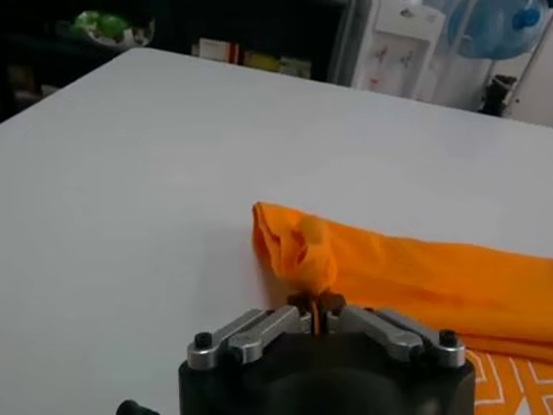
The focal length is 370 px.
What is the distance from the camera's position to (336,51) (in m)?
1.693

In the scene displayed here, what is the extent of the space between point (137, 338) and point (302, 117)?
0.353m

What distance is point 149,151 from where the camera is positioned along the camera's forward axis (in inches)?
13.79

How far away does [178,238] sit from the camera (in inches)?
10.20

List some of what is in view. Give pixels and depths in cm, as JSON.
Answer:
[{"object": "cloth", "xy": [473, 288], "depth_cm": 26.3}]

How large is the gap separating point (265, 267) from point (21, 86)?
2.184m

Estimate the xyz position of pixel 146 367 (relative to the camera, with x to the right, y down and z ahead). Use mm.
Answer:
(-63, 77, 182)

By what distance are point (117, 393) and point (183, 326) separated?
0.044 metres

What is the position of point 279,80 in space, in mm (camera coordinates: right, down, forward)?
(6, -202, 593)

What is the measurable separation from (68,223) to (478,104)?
6.962ft

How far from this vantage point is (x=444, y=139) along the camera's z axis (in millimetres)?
498

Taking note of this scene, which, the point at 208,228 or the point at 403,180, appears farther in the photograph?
the point at 403,180

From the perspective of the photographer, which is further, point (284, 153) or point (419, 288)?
point (284, 153)

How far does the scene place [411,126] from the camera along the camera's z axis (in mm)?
520

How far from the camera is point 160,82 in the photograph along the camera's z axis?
49.8cm

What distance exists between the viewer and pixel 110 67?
520mm

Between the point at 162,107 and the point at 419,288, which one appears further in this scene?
the point at 162,107

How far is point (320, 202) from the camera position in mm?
323
